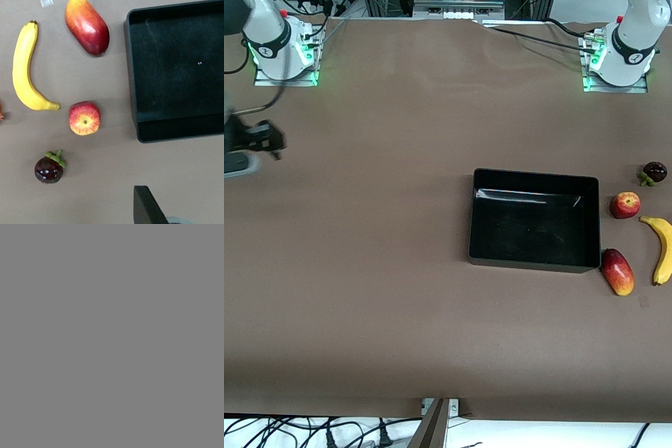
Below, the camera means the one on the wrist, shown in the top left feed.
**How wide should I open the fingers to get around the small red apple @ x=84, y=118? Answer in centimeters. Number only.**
6.1

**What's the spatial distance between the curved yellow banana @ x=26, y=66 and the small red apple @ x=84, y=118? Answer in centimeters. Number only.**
15.8

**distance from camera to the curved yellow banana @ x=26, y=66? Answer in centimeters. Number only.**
55.8

